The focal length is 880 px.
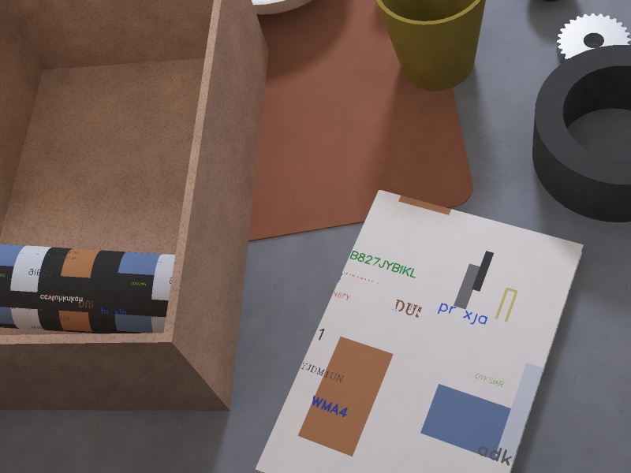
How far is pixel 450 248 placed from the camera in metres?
0.59

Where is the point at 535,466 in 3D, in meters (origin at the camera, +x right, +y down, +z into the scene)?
(0.131, 0.137, 0.524)

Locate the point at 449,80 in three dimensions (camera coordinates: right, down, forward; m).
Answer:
(0.100, -0.116, 0.654)

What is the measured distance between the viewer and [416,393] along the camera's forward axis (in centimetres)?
54.5

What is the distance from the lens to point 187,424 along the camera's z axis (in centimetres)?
57.6

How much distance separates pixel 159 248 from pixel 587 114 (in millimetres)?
323

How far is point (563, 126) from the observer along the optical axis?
0.58 metres

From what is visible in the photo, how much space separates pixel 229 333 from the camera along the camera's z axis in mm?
577

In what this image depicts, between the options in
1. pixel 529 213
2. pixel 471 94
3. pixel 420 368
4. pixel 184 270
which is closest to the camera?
pixel 184 270

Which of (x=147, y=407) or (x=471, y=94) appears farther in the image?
(x=471, y=94)

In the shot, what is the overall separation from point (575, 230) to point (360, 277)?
148 millimetres

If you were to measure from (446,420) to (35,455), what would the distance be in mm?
272

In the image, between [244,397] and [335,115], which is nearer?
[244,397]

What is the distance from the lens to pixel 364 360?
0.56 m

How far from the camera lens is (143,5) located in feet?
2.19

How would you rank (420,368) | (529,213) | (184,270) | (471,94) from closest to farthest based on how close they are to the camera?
(184,270)
(420,368)
(529,213)
(471,94)

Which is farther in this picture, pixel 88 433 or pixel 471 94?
pixel 471 94

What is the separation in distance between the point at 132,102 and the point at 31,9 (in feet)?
0.34

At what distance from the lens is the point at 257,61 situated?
67.7 cm

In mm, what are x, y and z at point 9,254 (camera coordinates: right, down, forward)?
(-190, 11, 547)

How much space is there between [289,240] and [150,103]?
17.6cm

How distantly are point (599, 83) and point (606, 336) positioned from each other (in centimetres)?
17.7

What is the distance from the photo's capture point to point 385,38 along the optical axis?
0.70 meters
